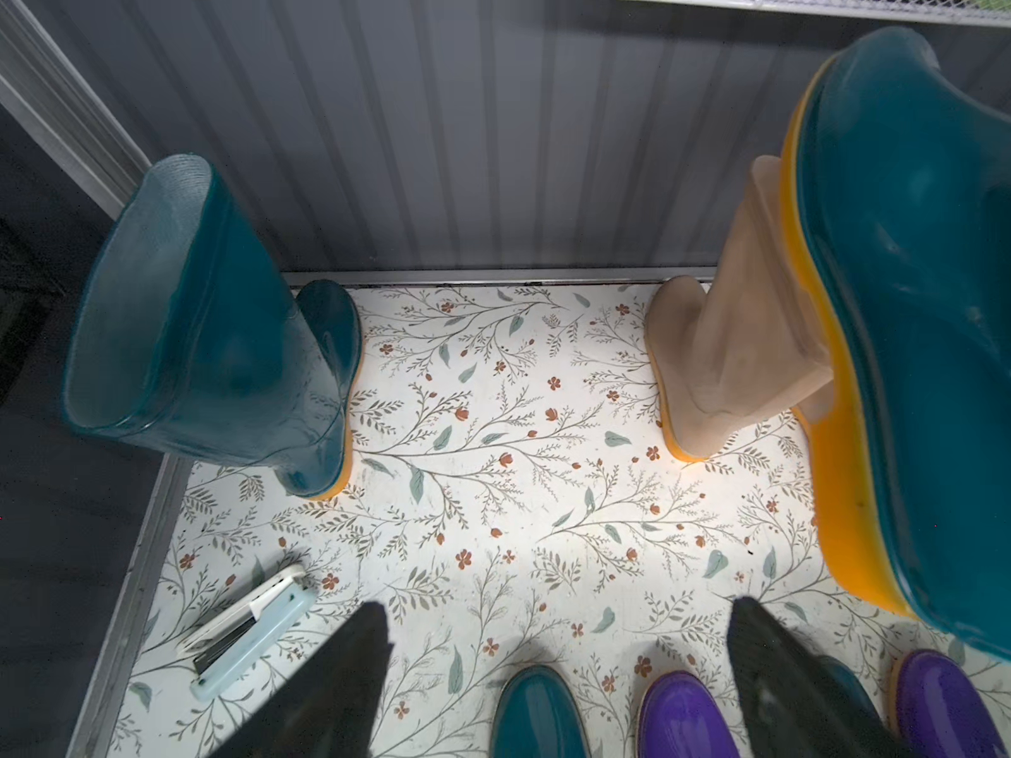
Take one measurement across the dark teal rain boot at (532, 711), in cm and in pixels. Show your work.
True size ≈ 6.8 cm
Edge pixels: (496, 711), (578, 711)
Size in the image = 578 - 496 = 82 px
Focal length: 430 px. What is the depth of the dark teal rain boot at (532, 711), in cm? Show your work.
Distance from the camera = focal length * true size / size in the image = 430 * 6.8 / 82 = 35.7 cm
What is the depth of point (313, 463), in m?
0.38
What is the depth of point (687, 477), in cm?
48.6
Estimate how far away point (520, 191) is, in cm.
51.5
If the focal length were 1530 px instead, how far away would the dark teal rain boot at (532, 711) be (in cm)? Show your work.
Distance from the camera = focal length * true size / size in the image = 1530 * 6.8 / 82 = 126.9 cm
